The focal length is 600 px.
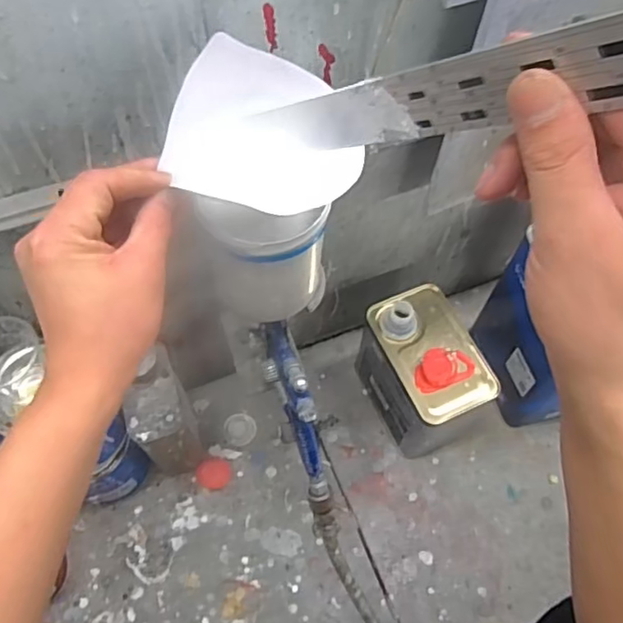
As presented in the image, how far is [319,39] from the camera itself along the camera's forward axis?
463mm

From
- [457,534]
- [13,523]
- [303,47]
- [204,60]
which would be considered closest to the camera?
[13,523]

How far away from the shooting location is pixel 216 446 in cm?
84.0

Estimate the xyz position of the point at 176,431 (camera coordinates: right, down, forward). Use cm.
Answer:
(-15.3, 13.7, 68.5)

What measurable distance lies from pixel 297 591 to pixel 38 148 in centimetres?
59.7

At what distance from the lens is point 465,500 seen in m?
0.82

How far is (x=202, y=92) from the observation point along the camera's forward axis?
0.36 meters

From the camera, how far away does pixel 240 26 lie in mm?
422

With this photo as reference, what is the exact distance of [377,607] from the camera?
0.76m

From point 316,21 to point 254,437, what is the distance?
56.1 cm

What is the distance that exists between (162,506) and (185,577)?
0.310ft

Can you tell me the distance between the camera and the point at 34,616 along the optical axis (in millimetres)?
300

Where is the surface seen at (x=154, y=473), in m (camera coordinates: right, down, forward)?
(-0.214, 0.220, 0.823)

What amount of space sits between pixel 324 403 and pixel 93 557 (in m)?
0.37

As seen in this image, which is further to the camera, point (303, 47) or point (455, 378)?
point (455, 378)

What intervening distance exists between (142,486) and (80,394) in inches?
21.47

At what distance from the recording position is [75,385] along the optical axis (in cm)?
31.8

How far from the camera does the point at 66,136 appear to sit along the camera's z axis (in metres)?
0.44

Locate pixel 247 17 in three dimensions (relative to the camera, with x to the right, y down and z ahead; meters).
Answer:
(-0.044, -0.204, 0.420)

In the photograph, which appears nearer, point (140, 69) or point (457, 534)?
point (140, 69)

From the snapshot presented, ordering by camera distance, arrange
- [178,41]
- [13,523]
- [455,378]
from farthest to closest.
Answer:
1. [455,378]
2. [178,41]
3. [13,523]

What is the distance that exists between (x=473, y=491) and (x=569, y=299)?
2.218 ft

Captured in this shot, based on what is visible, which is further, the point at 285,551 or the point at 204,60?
the point at 285,551
